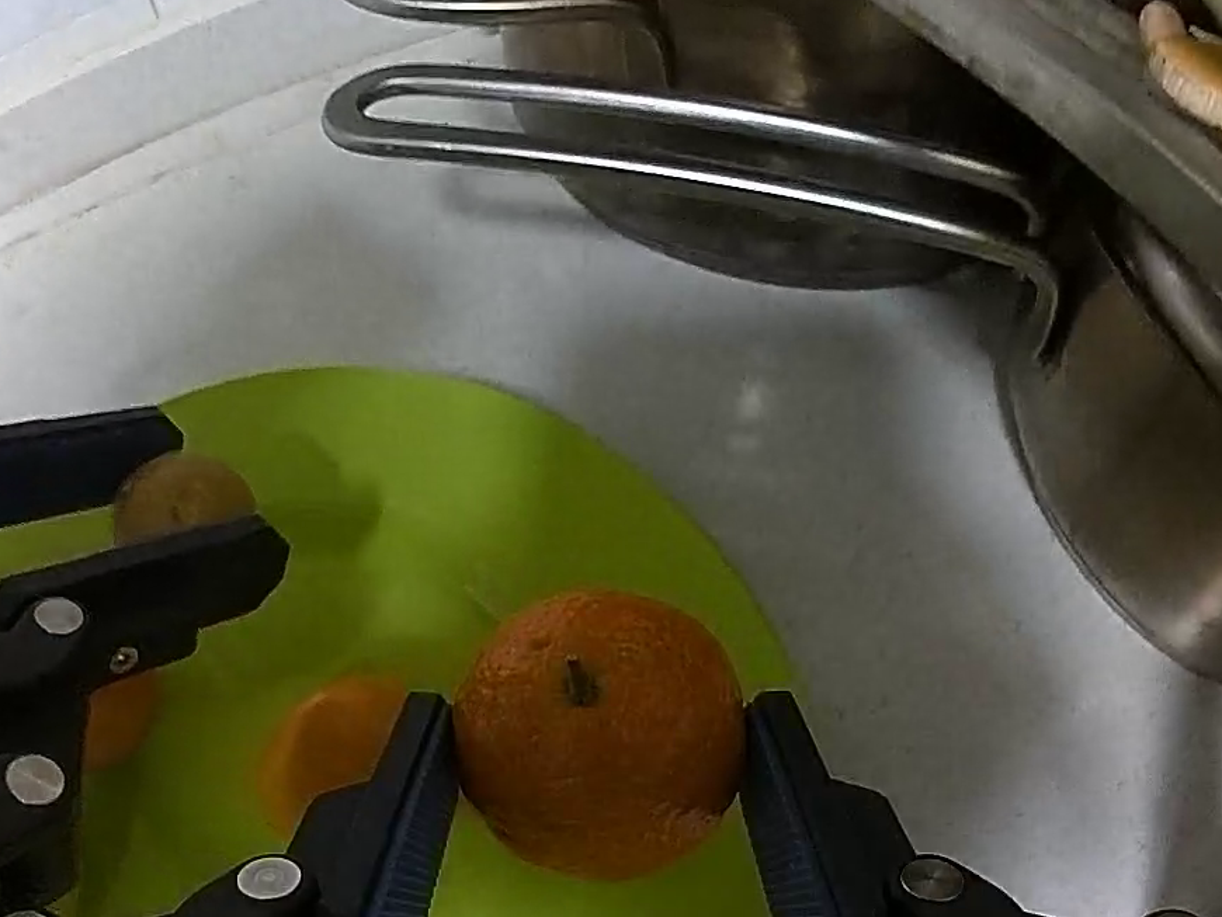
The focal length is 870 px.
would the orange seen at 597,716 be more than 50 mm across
no
